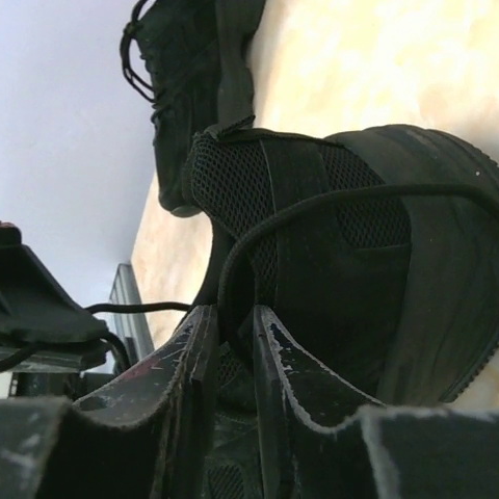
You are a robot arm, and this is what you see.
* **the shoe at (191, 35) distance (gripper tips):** 32.6 centimeters
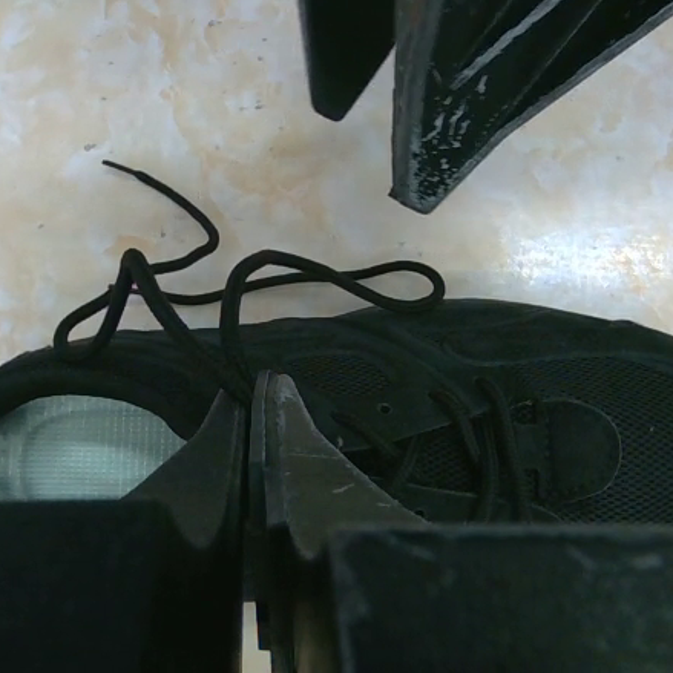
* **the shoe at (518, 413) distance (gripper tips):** 8.2 centimeters
